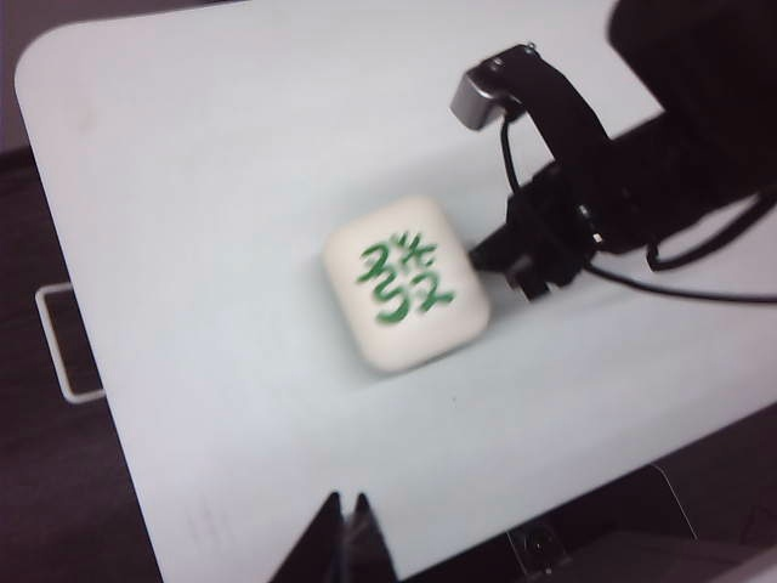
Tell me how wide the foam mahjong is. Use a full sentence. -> Measured across, the foam mahjong comes to 8.7 cm.
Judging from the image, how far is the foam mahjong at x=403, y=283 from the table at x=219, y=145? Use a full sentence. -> The Euclidean distance from the foam mahjong to the table measures 18.9 cm.
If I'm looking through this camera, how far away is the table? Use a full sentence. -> From the viewpoint of this photo, the table is 41.2 cm away.
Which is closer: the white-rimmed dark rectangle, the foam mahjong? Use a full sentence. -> For the white-rimmed dark rectangle versus the foam mahjong, closer to the camera is the foam mahjong.
